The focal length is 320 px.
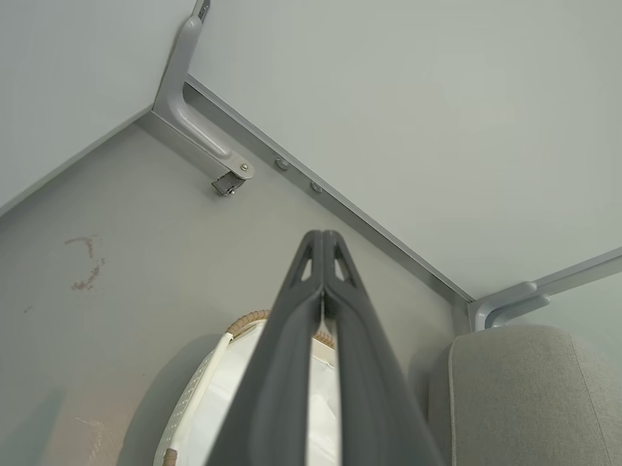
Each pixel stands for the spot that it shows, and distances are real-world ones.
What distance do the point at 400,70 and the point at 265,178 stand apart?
361 millimetres

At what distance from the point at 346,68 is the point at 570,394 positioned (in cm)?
62.2

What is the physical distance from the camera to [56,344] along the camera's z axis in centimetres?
37.8

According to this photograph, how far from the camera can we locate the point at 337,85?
561mm

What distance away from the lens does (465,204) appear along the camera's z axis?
673 millimetres

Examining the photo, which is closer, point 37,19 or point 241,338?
point 37,19

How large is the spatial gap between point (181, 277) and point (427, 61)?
531 mm

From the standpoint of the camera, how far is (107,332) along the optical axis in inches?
16.40

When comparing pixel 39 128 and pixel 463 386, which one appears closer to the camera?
pixel 39 128

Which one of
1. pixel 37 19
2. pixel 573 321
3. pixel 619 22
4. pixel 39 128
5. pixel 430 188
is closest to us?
pixel 37 19

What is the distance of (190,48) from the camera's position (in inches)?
17.82

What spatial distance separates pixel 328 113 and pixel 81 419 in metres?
0.592

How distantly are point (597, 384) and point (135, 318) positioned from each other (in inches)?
27.04

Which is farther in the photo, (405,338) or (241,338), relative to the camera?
(405,338)

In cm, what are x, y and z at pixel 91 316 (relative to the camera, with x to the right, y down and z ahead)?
(-28.8, 11.0, 41.3)

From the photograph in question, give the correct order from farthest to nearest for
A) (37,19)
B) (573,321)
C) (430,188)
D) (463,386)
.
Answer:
1. (573,321)
2. (430,188)
3. (463,386)
4. (37,19)

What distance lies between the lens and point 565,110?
49.8 cm

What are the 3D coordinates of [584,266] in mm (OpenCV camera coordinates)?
(641, 80, 716)

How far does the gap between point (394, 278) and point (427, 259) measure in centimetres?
9.9

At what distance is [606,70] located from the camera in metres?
0.443

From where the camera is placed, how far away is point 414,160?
24.84 inches

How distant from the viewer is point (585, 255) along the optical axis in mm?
690

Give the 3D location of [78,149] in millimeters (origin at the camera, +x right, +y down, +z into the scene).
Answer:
(-307, -111, 409)
